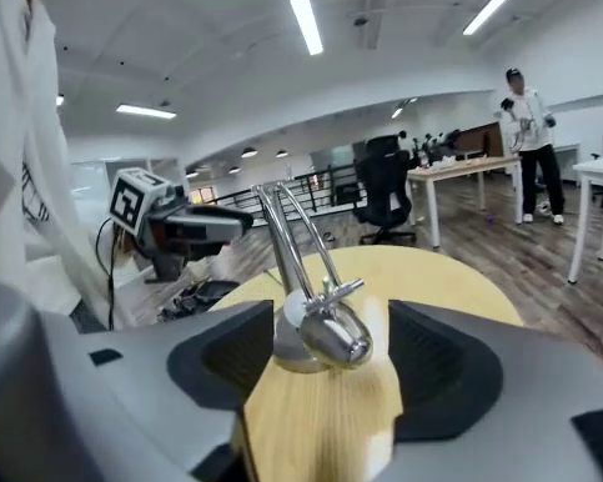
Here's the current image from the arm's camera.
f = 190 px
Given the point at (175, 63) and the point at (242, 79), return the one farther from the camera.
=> I'd go with the point at (242, 79).
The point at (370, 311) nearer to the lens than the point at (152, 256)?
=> no
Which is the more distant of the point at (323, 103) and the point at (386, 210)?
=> That's the point at (323, 103).
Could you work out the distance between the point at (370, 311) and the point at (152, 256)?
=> I get 37 centimeters.
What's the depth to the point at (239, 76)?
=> Roughly 330 centimeters.
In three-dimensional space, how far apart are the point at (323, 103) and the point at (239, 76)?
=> That's roughly 215 centimeters.
